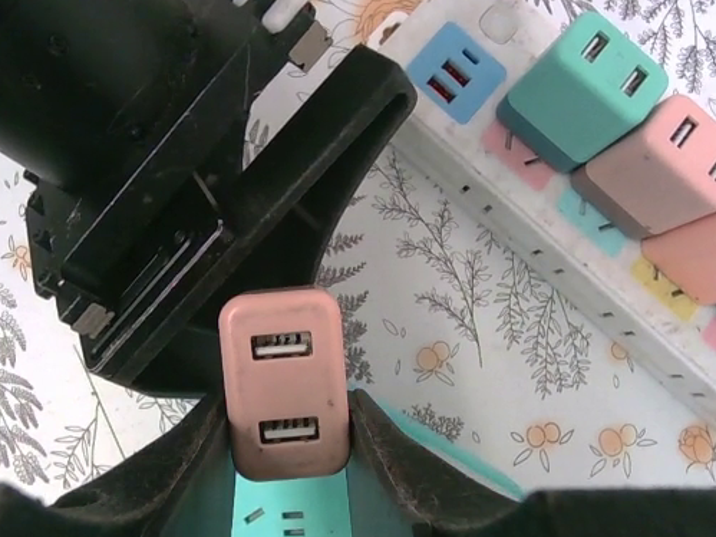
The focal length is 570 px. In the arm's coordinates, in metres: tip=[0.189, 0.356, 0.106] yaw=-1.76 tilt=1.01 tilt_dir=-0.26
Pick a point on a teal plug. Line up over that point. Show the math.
Teal plug: at (587, 88)
Going straight down, the gripper lands at: (293, 399)
Error right in the picture ≈ 0.103 m
Error up in the picture ≈ 0.106 m
Picture right, in the arm's axes = (cos(yaw), sin(yaw)) = (cos(-1.76), sin(-1.76)) = (-0.188, -0.982)
Picture up, in the arm's axes = (-sin(yaw), cos(yaw)) = (0.982, -0.188)
Move = error right · picture right + error up · picture up = 0.103 · (-0.188, -0.982) + 0.106 · (0.982, -0.188) = (0.085, -0.121) m
Target = tip + move = (0.189, 0.356) + (0.085, -0.121) = (0.274, 0.235) m
Length of the move = √(0.085² + (-0.121)²) = 0.148 m
Already lined up (within 0.02 m)? 0.148 ≥ 0.02, so no
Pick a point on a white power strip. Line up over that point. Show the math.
White power strip: at (512, 200)
Going straight down, the gripper lands at: (293, 399)
Error right in the picture ≈ 0.098 m
Error up in the picture ≈ 0.083 m
Picture right, in the arm's axes = (cos(yaw), sin(yaw)) = (cos(-1.76), sin(-1.76)) = (-0.188, -0.982)
Picture up, in the arm's axes = (-sin(yaw), cos(yaw)) = (0.982, -0.188)
Move = error right · picture right + error up · picture up = 0.098 · (-0.188, -0.982) + 0.083 · (0.982, -0.188) = (0.063, -0.112) m
Target = tip + move = (0.189, 0.356) + (0.063, -0.112) = (0.252, 0.244) m
Length of the move = √(0.063² + (-0.112)²) = 0.129 m
Already lined up (within 0.02 m)? 0.129 ≥ 0.02, so no
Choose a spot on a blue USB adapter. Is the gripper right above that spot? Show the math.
Blue USB adapter: at (455, 71)
Going straight down, the gripper lands at: (293, 399)
Error right in the picture ≈ 0.073 m
Error up in the picture ≈ 0.137 m
Picture right, in the arm's axes = (cos(yaw), sin(yaw)) = (cos(-1.76), sin(-1.76)) = (-0.188, -0.982)
Picture up, in the arm's axes = (-sin(yaw), cos(yaw)) = (0.982, -0.188)
Move = error right · picture right + error up · picture up = 0.073 · (-0.188, -0.982) + 0.137 · (0.982, -0.188) = (0.121, -0.097) m
Target = tip + move = (0.189, 0.356) + (0.121, -0.097) = (0.310, 0.259) m
Length of the move = √(0.121² + (-0.097)²) = 0.155 m
Lined up (within 0.02 m)? 0.155 ≥ 0.02, so no
